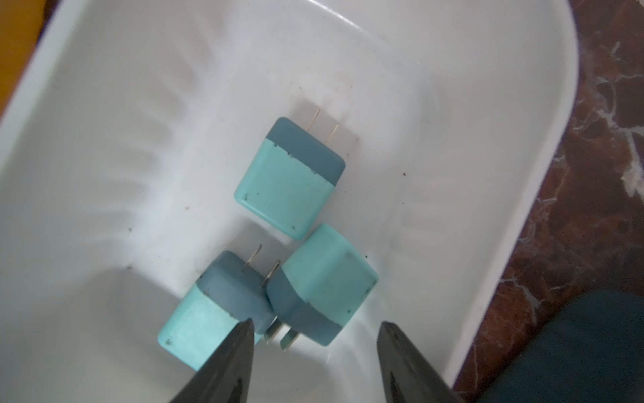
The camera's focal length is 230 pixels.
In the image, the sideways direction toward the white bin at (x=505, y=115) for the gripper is right.
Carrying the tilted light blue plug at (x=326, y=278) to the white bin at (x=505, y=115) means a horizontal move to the right in the frame.
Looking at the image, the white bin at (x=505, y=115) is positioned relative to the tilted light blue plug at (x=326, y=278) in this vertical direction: up.
